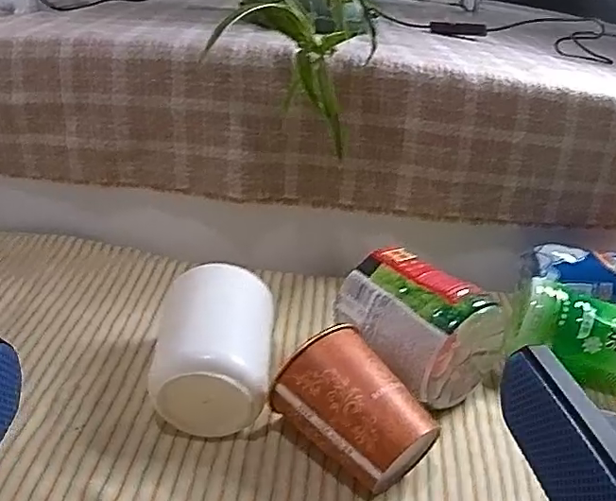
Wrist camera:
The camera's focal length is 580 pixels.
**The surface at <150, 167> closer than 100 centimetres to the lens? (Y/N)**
Y

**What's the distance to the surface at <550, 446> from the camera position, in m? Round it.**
0.09 metres

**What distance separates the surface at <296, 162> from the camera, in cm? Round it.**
50 centimetres

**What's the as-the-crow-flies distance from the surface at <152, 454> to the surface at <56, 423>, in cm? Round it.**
7 centimetres

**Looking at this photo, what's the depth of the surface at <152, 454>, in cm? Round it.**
33 centimetres

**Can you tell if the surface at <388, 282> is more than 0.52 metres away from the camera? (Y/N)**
N

